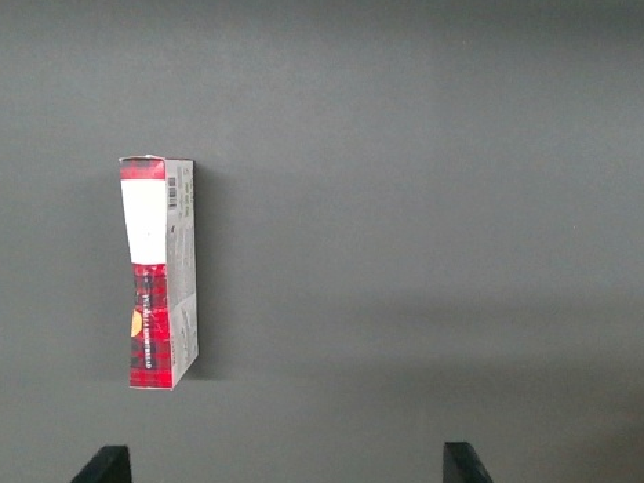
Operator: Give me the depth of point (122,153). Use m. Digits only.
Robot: 0.537
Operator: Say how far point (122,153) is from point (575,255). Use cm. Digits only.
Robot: 47.0
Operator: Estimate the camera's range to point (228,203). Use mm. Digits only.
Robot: 538
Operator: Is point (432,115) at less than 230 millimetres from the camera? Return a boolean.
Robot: false
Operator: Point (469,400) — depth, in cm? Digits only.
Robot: 56.7
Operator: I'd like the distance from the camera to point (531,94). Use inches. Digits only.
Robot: 20.7
